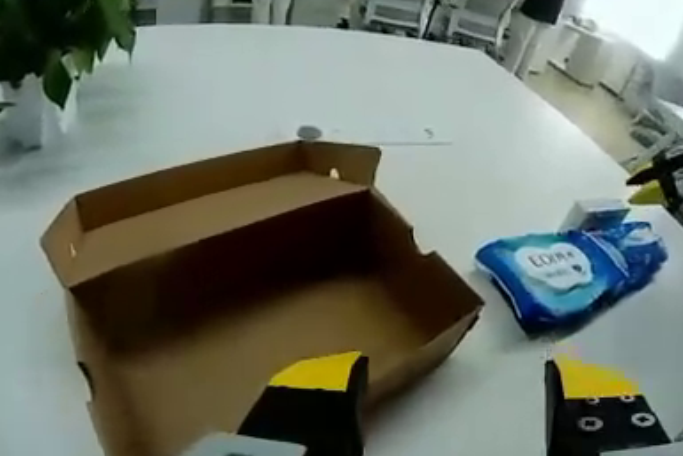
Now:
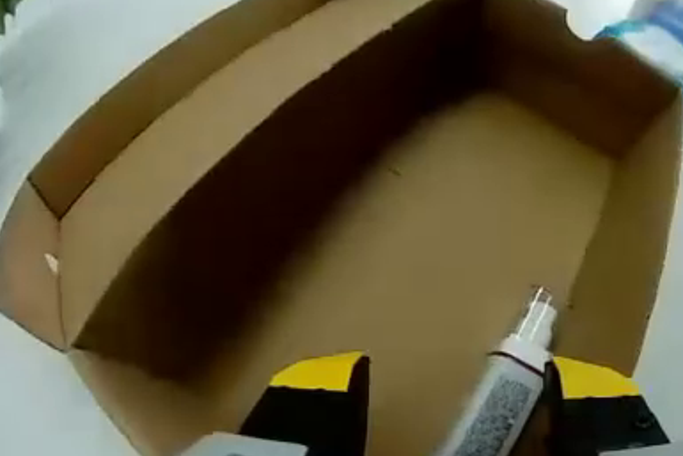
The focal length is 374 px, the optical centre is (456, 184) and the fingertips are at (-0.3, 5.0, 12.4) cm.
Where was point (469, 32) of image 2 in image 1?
[359, 228]
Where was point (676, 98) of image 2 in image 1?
[474, 310]
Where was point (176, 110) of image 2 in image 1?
[164, 210]
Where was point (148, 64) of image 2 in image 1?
[160, 174]
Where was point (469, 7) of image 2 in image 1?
[358, 211]
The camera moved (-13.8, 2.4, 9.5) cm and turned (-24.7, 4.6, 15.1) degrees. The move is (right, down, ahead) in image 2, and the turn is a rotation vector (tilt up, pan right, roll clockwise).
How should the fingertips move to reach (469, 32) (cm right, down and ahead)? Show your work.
In image 1: (359, 228)
Lens distortion: small
With the camera's turn undone = (359, 228) rotated by (24.7, -4.6, -15.1) degrees = (316, 94)
Disparity in x = 316 - 469 = -153 px
Pixels from centre = 316 - 456 = -140 px
Depth = (focal length · move right - pixels from centre · move ahead) / disparity = (374 · (-13.8) - (-140) · 9.5) / (-153) = (-5161.2 - (-1330)) / (-153) = -3831.2 / (-153) = 25.0 cm
Right of the camera ≈ 0.9 cm
Down from the camera ≈ -10.7 cm
Offset = (right, down, depth) - fingertips = (0.9, -10.7, 25.0) - (-0.3, 5.0, 12.4) = (1.2, -15.7, 12.6) cm
Between the fingers? no
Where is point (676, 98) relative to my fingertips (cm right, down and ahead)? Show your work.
In image 1: (474, 310)
Lens distortion: too large to triangulate
Depth by eye ≈ 20.0 cm
Right of the camera ≈ 13.7 cm
Down from the camera ≈ -5.4 cm
Offset = (right, down, depth) - fingertips = (13.7, -5.4, 20.0) - (-0.3, 5.0, 12.4) = (14.0, -10.4, 7.6) cm
Between the fingers? no
